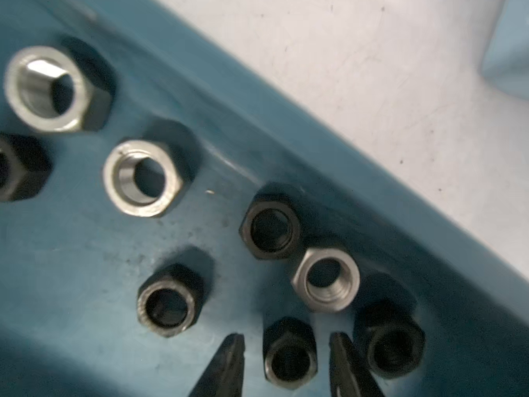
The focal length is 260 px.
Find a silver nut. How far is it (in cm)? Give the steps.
Pixel: (131, 152)
Opposite edges: (109, 197), (172, 160)
Span in pixels = √((172 - 109)² + (197 - 160)²) = 73 px
Real span ≈ 2.3 cm
Distance = focal length × real span / span in pixels = 260 × 2.3 / 73 = 8.2 cm
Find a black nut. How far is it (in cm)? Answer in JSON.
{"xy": [1, 166], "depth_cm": 9.0}
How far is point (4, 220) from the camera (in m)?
0.095
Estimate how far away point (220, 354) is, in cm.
8.3
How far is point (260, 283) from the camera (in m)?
0.105
